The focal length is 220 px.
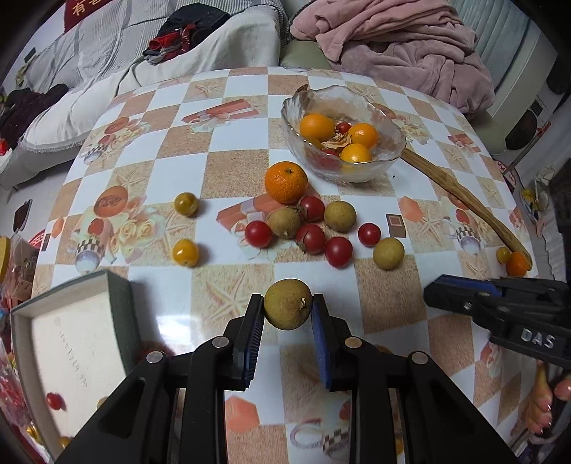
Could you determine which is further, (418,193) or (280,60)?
(280,60)

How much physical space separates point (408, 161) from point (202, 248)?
0.254m

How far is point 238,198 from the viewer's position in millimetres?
194

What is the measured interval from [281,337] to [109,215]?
21.2 centimetres

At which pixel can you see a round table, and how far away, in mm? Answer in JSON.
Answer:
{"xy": [236, 171], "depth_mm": 208}

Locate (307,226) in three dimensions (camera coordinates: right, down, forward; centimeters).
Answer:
(1.5, -1.3, 16.6)

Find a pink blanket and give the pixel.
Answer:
(400,46)

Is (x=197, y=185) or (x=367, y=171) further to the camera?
(x=197, y=185)

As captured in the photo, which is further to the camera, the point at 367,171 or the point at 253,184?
the point at 253,184

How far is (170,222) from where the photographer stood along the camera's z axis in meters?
0.180

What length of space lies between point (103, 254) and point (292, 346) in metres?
0.197

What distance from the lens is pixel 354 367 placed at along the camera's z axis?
69mm

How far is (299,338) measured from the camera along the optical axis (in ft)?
0.494

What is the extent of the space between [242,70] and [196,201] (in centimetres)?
28.3

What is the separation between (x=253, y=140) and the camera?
8.90 inches

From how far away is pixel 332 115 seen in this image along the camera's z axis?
235 mm

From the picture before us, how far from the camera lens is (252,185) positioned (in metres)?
0.201

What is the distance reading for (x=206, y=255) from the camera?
17.1 centimetres

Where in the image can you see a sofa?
[201,50]

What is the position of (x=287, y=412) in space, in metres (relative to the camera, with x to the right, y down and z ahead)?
(0.000, 0.124, 0.127)
